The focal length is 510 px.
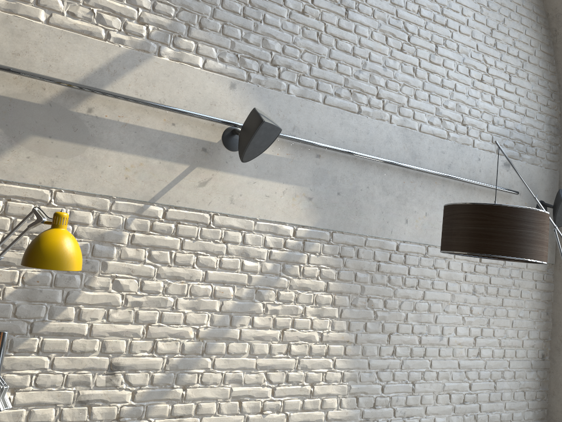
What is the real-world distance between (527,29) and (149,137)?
3354 mm

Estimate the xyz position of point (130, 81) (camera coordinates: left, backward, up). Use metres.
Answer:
(0.78, -2.63, 0.68)

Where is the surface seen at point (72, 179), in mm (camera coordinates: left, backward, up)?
(1020, -2496, 153)

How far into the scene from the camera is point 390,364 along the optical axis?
343 cm

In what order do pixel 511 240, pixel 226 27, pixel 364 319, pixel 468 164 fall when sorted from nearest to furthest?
pixel 511 240
pixel 226 27
pixel 364 319
pixel 468 164

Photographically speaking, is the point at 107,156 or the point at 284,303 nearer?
the point at 107,156

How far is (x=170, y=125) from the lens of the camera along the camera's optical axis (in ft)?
8.96

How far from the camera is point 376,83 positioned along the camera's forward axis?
3.41m

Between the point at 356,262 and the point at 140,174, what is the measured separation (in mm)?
1480

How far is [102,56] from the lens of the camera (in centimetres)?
256

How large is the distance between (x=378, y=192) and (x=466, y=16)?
164 centimetres

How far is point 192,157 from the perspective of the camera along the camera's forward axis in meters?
2.79

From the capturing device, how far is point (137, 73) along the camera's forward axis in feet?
8.68

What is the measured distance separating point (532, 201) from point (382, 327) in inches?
70.9

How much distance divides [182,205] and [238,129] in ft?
1.80

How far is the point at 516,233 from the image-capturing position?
260 cm

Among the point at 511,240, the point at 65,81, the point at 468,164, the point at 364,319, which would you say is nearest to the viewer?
the point at 65,81

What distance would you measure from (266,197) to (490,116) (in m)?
2.08

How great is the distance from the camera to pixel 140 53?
2.65 meters

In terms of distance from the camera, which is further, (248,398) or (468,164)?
(468,164)

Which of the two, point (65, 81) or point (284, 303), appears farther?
point (284, 303)

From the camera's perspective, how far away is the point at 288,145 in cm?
308

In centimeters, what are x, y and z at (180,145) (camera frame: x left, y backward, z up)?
(55, -276, 35)
